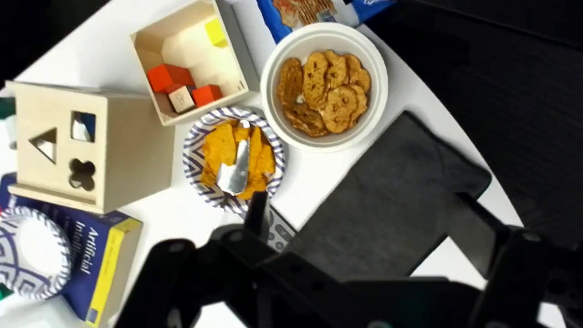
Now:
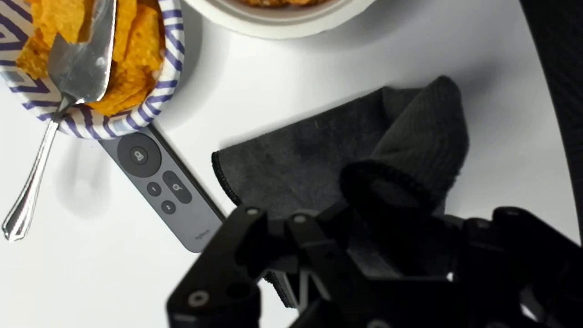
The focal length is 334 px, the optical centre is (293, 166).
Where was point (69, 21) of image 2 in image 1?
[228, 157]
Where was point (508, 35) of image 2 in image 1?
[447, 126]
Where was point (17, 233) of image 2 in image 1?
hidden
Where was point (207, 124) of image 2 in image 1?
[297, 195]
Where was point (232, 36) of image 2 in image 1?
[305, 149]
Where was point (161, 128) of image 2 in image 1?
[271, 202]
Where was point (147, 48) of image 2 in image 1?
[266, 163]
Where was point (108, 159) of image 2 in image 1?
hidden
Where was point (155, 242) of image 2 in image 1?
hidden
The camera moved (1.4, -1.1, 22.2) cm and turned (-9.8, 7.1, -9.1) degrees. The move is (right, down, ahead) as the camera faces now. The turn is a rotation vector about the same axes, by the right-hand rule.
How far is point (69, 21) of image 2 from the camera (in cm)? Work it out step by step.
Same point in image 1: (228, 157)
Lens distortion: small
Without the rotation = (228, 157) rotated by (9.8, -7.1, 9.1) degrees = (189, 84)
Parallax in x = 189 − 69 = 120 px
Pixels from centre = 189 − 293 = -104 px
Depth = (focal length × move right − pixels from centre × move ahead) ÷ parallax = (334 × 1.4 − (-104) × 22.2) ÷ 120 = (467.6 − (-2308.8)) ÷ 120 = 2776.4 ÷ 120 = 23.1 cm
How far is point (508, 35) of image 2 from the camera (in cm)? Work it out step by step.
Same point in image 1: (447, 126)
Lens distortion: small
Without the rotation = (447, 126) rotated by (9.8, -7.1, 9.1) degrees = (412, 92)
Parallax in x = 412 − 508 = -96 px
Pixels from centre = 412 − 293 = 119 px
Depth = (focal length × move right − pixels from centre × move ahead) ÷ parallax = (334 × 1.4 − 119 × 22.2) ÷ (-96) = (467.6 − 2641.8) ÷ (-96) = -2174.2 ÷ (-96) = 22.6 cm
